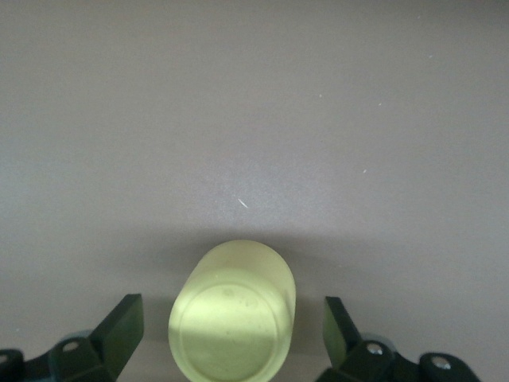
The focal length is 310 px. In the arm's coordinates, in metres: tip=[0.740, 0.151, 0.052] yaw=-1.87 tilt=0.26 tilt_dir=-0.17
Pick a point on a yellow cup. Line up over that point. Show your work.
Yellow cup: at (231, 325)
Going straight down, the gripper lands at: (236, 304)
Offset right in the image ~ 0.001 m
Offset up in the image ~ -0.002 m
Image right, in the arm's axes = (cos(yaw), sin(yaw)) = (cos(-1.87), sin(-1.87)) = (-0.295, -0.956)
Image up, in the arm's axes = (-sin(yaw), cos(yaw)) = (0.956, -0.295)
Move = offset right * image right + offset up * image up = 0.001 * (-0.295, -0.956) + (-0.002) * (0.956, -0.295) = (-0.002, 0.000) m
Target = tip + move = (0.740, 0.151) + (-0.002, 0.000) = (0.738, 0.151) m
Distance to move = sqrt((-0.002)**2 + 0.000**2) = 0.002 m
Lined up before moving (within 0.02 m)? 0.002 < 0.02, so yes
